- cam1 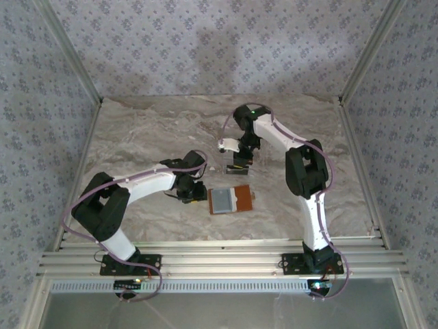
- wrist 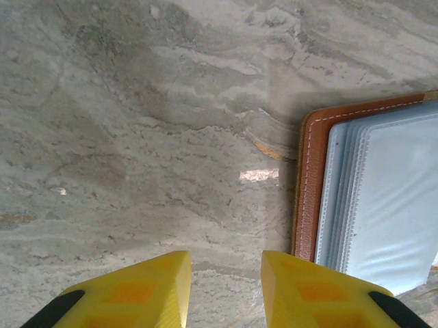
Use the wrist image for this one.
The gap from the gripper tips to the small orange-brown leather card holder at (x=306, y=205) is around 3.9 centimetres.
